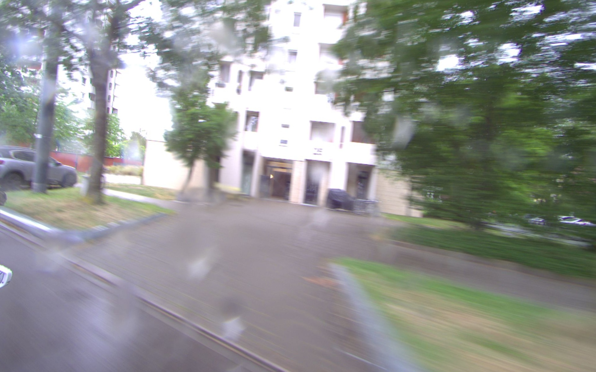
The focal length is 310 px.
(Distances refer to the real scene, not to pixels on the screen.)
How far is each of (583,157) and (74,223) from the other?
11996 millimetres

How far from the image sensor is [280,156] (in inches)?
877

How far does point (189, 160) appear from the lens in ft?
53.8

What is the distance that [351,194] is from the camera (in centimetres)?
2208

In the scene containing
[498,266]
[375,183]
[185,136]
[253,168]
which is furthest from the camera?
[253,168]

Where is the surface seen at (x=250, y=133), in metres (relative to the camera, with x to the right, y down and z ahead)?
(-3.34, -3.99, 20.80)

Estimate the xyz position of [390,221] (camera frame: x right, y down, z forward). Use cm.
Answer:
(470, 136, 1582)

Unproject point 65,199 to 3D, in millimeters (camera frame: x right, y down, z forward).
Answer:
(-6940, 152, 9072)

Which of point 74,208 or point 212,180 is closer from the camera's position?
point 74,208

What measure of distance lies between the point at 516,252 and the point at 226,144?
43.9 feet

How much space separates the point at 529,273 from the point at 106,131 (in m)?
11.0

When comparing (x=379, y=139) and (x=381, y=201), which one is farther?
(x=381, y=201)

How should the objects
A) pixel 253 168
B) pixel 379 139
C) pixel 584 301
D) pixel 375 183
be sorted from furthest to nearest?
pixel 253 168, pixel 375 183, pixel 379 139, pixel 584 301

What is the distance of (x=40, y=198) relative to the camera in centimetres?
910

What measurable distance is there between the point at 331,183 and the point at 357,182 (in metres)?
2.22

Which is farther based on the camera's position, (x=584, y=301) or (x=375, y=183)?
(x=375, y=183)

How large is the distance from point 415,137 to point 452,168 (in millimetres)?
1280

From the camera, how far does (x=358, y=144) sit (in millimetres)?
20058

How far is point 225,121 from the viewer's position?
1615cm

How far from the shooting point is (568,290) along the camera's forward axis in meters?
6.05

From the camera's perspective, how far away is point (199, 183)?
823 inches

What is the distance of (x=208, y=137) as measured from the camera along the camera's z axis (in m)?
15.3

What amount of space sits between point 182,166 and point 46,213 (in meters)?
10.2
